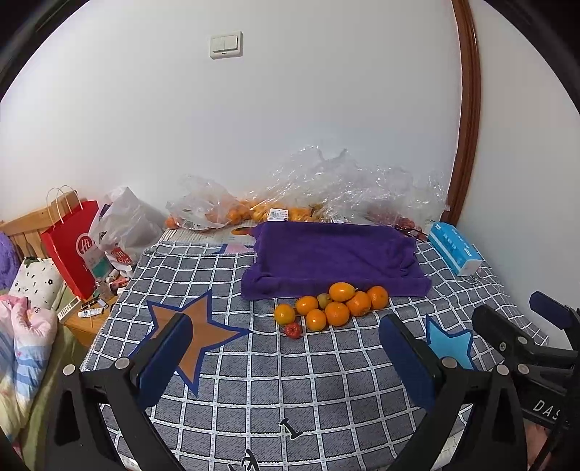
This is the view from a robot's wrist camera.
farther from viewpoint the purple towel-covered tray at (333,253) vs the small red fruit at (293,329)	the purple towel-covered tray
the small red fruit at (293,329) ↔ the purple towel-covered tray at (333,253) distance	226 mm
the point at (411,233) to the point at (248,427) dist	591 mm
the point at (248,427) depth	200 mm
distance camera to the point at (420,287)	372 mm
